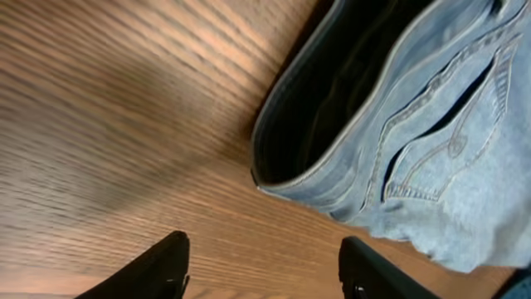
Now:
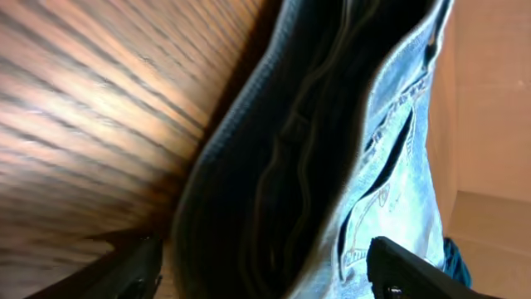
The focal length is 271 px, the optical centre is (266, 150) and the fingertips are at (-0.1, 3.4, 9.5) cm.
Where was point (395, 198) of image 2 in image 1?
[475, 153]
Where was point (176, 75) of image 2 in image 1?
[263, 28]
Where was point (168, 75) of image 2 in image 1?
[258, 28]
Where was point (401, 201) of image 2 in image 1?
[486, 159]
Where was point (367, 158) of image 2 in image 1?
[420, 102]
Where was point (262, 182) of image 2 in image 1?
[320, 111]
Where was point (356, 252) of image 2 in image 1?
[408, 190]
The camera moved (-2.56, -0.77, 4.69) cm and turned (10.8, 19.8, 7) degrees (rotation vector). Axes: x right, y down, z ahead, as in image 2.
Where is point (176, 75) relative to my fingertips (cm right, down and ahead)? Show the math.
In image 1: (263, 28)
Lens distortion: small
Corrected for the turn = (263, 28) rotated by (-10.8, -19.8, -7) degrees = (156, 86)
Parallax in x = 156 − 176 = -20 px
Pixels from centre = 156 − 266 = -110 px
Depth = (focal length × move right − pixels from centre × move ahead) / parallax = (271 × (-2.56) − (-110) × 4.69) / (-20) = (-693.76 − (-515.9)) / (-20) = -177.86 / (-20) = 8.9 cm
Right of the camera = (x − centre x) × depth / focal length = (176 − 266) × 8.9 / 271 = -3.0 cm
Down from the camera = (y − centre y) × depth / focal length = (75 − 150) × 8.9 / 271 = -2.5 cm
Offset = (right, down, depth) − fingertips = (-3.0, -2.5, 8.9) − (-0.1, 3.4, 9.5) = (-2.9, -5.9, -0.6) cm
If I closed now, would that point be between the fingertips? no
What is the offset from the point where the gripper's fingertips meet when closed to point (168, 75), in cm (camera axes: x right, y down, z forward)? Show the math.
In image 1: (258, 28)
Lens distortion: small
Corrected for the turn = (258, 28) rotated by (-10.8, -19.8, -7) degrees = (151, 86)
Parallax in x = 151 − 168 = -17 px
Pixels from centre = 151 − 266 = -115 px
Depth = (focal length × move right − pixels from centre × move ahead) / parallax = (271 × (-2.56) − (-115) × 4.69) / (-17) = (-693.76 − (-539.35)) / (-17) = -154.41 / (-17) = 9.1 cm
Right of the camera = (x − centre x) × depth / focal length = (168 − 266) × 9.1 / 271 = -3.3 cm
Down from the camera = (y − centre y) × depth / focal length = (75 − 150) × 9.1 / 271 = -2.5 cm
Offset = (right, down, depth) − fingertips = (-3.3, -2.5, 9.1) − (-0.1, 3.4, 9.5) = (-3.2, -5.9, -0.4) cm
If I closed now, would that point be between the fingertips? no
